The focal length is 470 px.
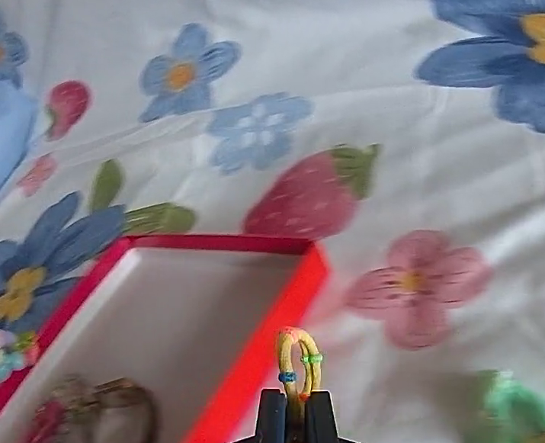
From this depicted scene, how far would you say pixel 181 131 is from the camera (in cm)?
50.4

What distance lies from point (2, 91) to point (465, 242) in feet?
2.487

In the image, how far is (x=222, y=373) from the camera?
0.862 ft

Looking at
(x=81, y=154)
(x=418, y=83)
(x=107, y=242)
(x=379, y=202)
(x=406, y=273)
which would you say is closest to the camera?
(x=406, y=273)

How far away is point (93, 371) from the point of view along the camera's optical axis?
0.319 metres

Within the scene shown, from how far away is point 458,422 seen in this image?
0.181 m

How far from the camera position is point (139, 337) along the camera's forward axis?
0.327 m

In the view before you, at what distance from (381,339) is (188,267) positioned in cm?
18.0

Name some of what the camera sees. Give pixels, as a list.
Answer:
- yellow hair band [299, 361]

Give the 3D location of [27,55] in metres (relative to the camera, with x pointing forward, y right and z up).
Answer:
(0.667, -0.400, 0.285)

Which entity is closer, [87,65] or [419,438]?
[419,438]

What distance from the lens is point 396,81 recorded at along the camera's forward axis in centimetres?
41.8

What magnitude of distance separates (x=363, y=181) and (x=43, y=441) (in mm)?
297

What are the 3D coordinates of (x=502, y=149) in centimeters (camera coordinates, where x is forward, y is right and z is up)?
(29.9, 16.0, 5.4)

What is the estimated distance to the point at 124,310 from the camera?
362 mm

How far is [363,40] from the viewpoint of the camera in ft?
1.529

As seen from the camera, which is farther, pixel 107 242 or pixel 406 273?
pixel 107 242

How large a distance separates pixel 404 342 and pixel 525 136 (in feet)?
0.602
